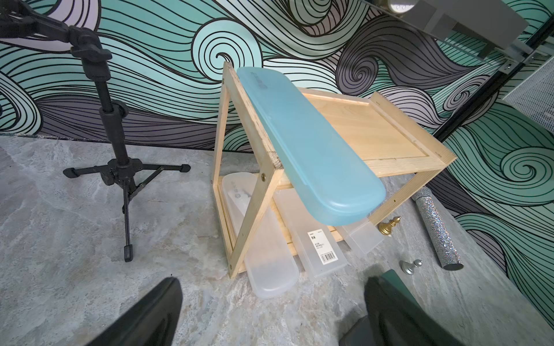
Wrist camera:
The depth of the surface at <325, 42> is 40.1 centimetres.
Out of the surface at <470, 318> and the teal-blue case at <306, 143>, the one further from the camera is the surface at <470, 318>.
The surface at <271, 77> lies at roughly 25.8 centimetres from the camera.
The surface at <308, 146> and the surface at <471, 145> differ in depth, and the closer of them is the surface at <308, 146>.
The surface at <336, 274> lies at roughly 36.5 centimetres from the camera.
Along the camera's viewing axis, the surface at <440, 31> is 27.5 centimetres out.
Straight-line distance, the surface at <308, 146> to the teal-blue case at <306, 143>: 0.3 centimetres.
